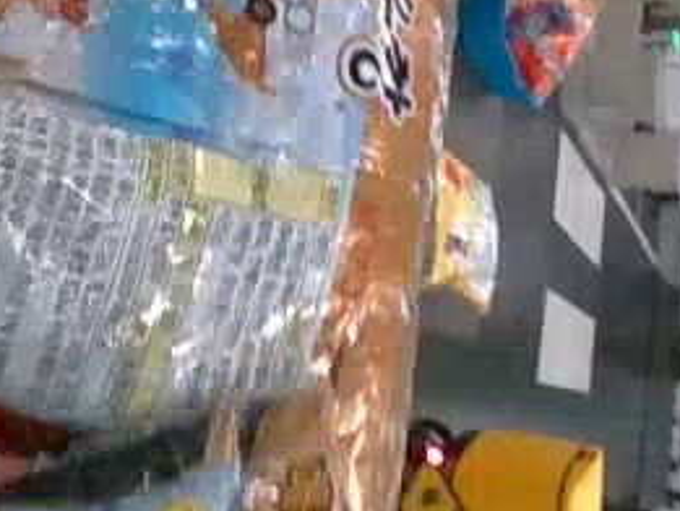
front-most of the point at (x=558, y=368), the point at (x=136, y=136):
point at (x=136, y=136)
the point at (x=535, y=45) observed depth (m):
1.40
measured depth of the point at (x=462, y=116) (m):
1.43
Euclidean distance the point at (x=462, y=116) to the point at (x=558, y=368) (m):
4.97
the point at (x=131, y=275) range from camera (m):
0.17
which nearer the point at (x=436, y=40) or the point at (x=108, y=272):
point at (x=108, y=272)
